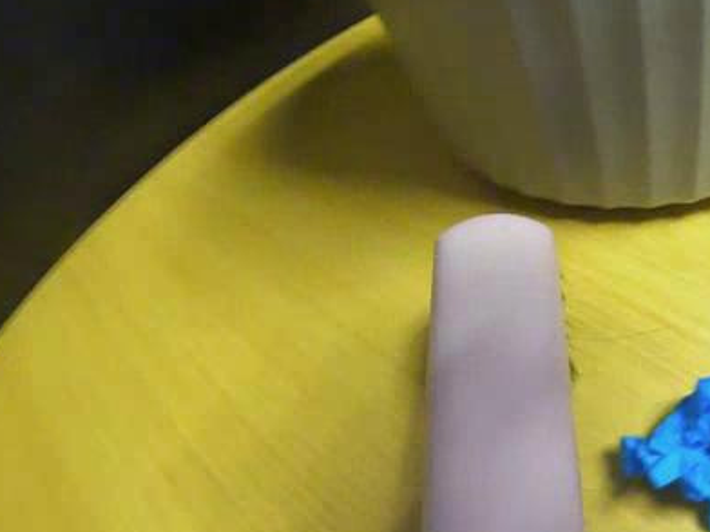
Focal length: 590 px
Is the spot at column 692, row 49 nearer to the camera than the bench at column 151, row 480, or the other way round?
the spot at column 692, row 49
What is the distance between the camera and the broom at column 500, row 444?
11.4 cm
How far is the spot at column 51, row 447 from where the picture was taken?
24.1 cm
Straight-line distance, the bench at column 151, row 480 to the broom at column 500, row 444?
15.3 cm
